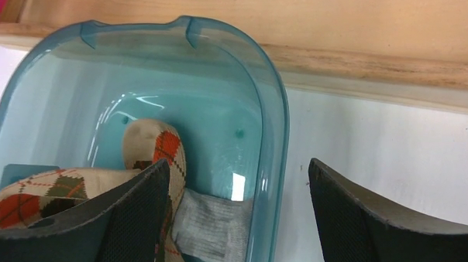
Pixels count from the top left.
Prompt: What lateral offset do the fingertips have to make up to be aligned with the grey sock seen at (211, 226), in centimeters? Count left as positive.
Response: 2.2

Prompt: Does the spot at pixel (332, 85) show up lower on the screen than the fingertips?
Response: no

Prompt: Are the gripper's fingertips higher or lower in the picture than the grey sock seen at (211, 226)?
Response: higher

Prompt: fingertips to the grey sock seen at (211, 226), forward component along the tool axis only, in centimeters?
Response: 1.3

